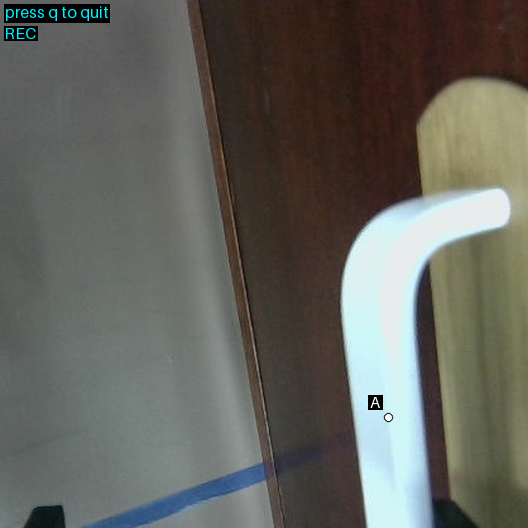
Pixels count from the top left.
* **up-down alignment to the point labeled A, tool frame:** up 4.1 cm
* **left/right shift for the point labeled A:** right 2.5 cm
